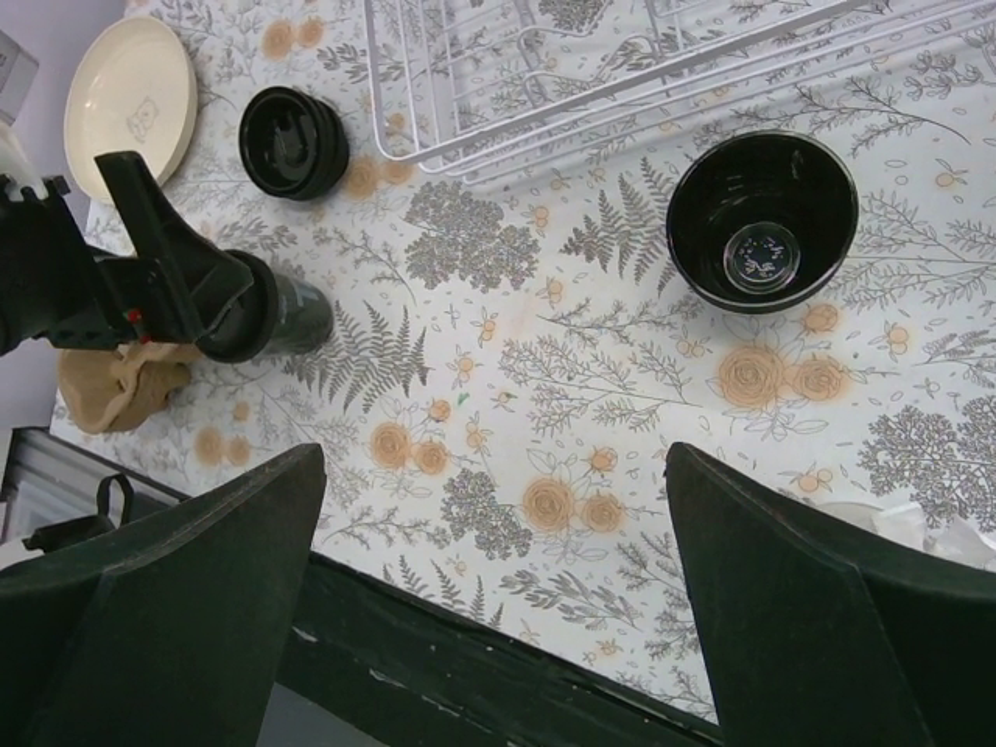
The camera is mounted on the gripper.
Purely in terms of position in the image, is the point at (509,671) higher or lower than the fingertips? Lower
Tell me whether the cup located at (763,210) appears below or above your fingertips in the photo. Above
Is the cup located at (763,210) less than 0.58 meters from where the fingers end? Yes
